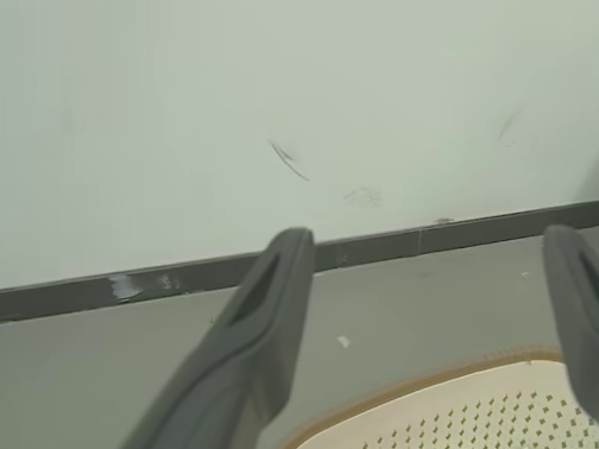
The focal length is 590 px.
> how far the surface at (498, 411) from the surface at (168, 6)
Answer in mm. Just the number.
448
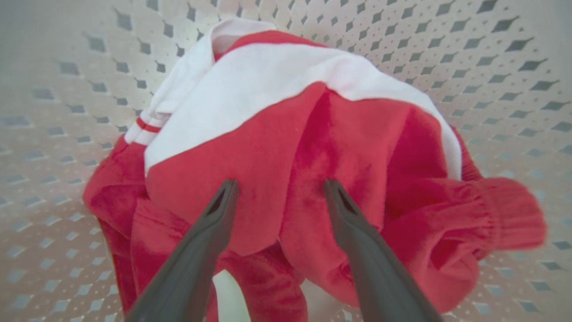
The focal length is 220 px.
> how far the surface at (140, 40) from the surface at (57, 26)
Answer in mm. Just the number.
31
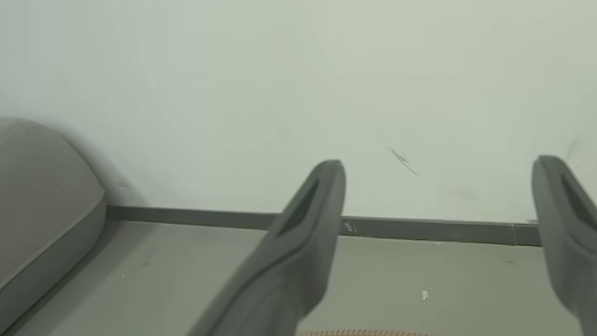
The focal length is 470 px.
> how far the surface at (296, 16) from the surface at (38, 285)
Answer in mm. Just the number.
778
